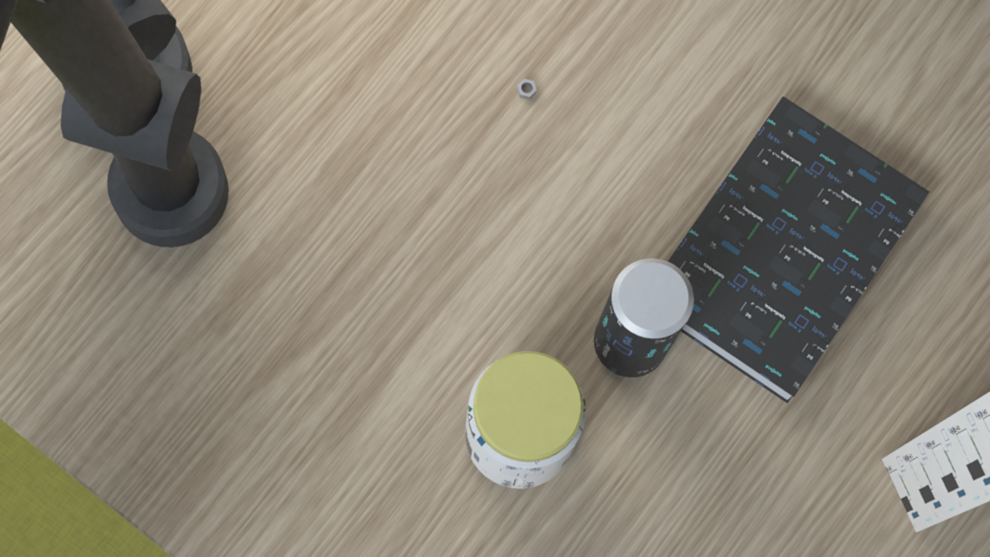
[request] Could you tell me how far apart the jar near 524,419 and the nut near 527,83 really are, in m?
[reply] 0.30
[request] Is the separation between the can near 643,317 and the camera under 0.5 m? Yes or no?
[reply] No
[request] Can you see whether the jar near 524,419 or the nut near 527,83 is farther from the camera?
[reply] nut
[request] The book near 790,247: more than 2 m from the lens or not? Yes or no?
[reply] No
[request] At what distance from the camera does the point at 803,324 appear, in m?
[reply] 1.24
